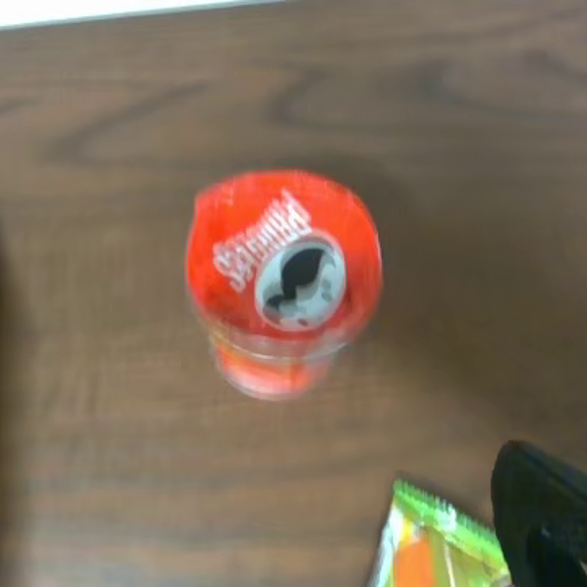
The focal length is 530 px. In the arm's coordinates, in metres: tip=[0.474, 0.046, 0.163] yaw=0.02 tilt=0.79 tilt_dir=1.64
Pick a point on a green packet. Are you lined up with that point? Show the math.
Green packet: at (437, 548)
Going straight down, the gripper lands at: (245, 488)
Gap right in the image ≈ 0.085 m
Gap up in the image ≈ -0.025 m
Image right, in the arm's axes = (cos(yaw), sin(yaw)) = (cos(0.02), sin(0.02)) = (1.000, 0.020)
Image up, in the arm's axes = (-sin(yaw), cos(yaw)) = (-0.020, 1.000)
Move = gap right × image right + gap up × image up = 0.085 × (1.000, 0.020) + (-0.025) × (-0.020, 1.000) = (0.086, -0.023) m
New position = tip + move = (0.474, 0.046) + (0.086, -0.023) = (0.560, 0.023) m
Distance to move = √(0.086² + (-0.023)²) = 0.089 m
Lined up (within 0.02 m)? 0.089 ≥ 0.02, so no
